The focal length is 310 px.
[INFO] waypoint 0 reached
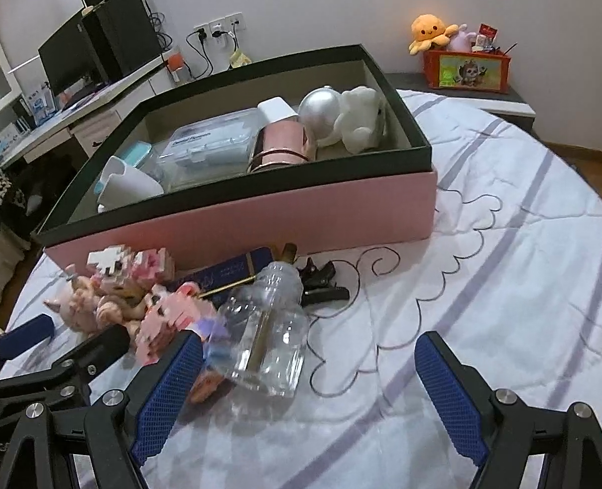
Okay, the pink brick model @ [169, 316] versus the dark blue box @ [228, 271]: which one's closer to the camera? the pink brick model
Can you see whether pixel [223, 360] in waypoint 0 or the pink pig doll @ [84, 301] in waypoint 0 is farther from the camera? the pink pig doll @ [84, 301] in waypoint 0
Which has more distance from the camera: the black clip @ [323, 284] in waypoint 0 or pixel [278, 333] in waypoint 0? the black clip @ [323, 284] in waypoint 0
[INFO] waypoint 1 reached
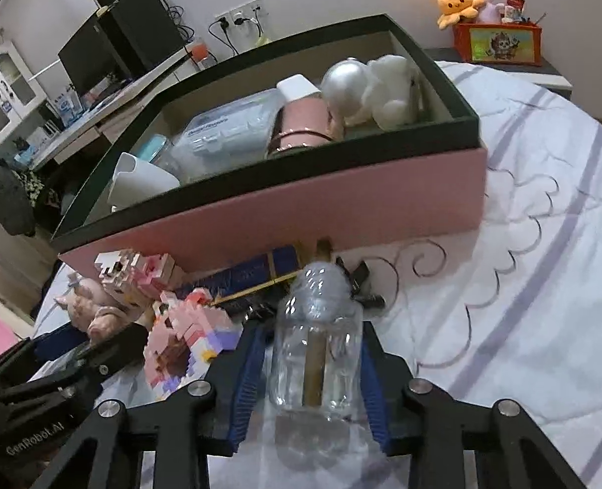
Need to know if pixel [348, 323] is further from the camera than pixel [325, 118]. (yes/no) no
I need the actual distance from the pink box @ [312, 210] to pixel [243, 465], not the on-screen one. approximately 0.113 m
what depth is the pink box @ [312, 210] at approximately 0.133 m
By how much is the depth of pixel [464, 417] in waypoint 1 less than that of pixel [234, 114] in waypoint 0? 0.191 m
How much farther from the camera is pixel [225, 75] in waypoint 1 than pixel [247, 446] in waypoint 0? 0.183 m
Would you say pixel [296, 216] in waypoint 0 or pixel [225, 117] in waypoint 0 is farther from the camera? pixel [225, 117] in waypoint 0
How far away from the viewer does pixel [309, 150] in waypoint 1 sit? approximately 0.111 m
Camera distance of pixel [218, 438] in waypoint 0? approximately 0.117 m
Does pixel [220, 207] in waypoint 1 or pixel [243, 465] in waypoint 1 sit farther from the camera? pixel [220, 207] in waypoint 1
